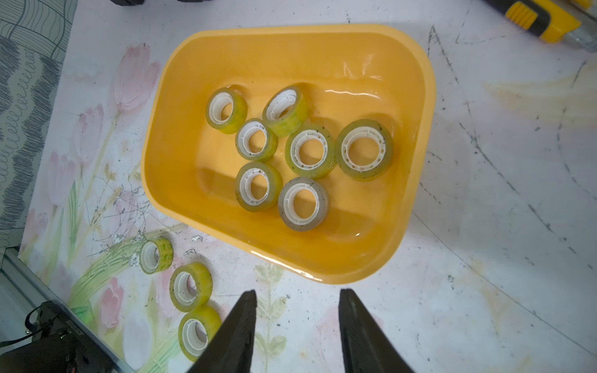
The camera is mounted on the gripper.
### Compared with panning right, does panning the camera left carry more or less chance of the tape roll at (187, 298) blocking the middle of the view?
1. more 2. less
1

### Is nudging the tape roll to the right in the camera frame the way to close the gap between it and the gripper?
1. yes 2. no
1

